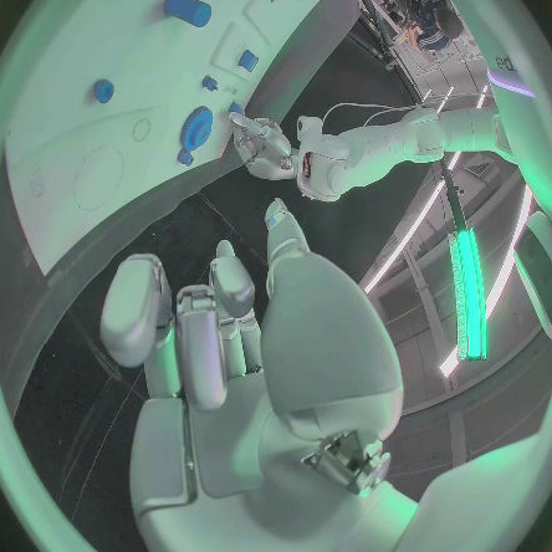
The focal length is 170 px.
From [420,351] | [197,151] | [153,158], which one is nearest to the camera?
[153,158]

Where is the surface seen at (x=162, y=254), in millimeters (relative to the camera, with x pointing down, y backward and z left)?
(-72, -610, 478)

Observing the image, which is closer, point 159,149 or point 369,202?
point 159,149

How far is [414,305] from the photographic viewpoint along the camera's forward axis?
2090 millimetres

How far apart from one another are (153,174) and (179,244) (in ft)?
1.779

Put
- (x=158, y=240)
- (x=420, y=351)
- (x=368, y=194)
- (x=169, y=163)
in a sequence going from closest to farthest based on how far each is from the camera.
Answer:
1. (x=169, y=163)
2. (x=158, y=240)
3. (x=368, y=194)
4. (x=420, y=351)

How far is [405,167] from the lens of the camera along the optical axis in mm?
991

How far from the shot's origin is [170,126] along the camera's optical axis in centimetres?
16.0

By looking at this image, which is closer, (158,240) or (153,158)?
(153,158)

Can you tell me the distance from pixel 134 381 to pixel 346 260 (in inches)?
56.18

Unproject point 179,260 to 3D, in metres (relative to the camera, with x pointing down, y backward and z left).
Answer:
(-0.054, -0.677, 0.429)

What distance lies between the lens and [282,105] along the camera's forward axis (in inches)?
18.24

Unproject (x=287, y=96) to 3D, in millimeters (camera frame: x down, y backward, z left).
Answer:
(-484, -440, -40)

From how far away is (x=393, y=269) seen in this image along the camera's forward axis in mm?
2726

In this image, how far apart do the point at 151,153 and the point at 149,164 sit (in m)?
0.016

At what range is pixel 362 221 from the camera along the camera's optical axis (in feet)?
3.745

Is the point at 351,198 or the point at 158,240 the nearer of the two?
the point at 158,240

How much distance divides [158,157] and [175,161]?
0.156 ft

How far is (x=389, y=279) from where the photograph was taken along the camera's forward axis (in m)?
2.748

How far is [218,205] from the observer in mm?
821

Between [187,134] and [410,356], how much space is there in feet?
9.964

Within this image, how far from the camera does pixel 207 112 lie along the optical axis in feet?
0.629

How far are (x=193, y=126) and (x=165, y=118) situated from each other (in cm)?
4.8
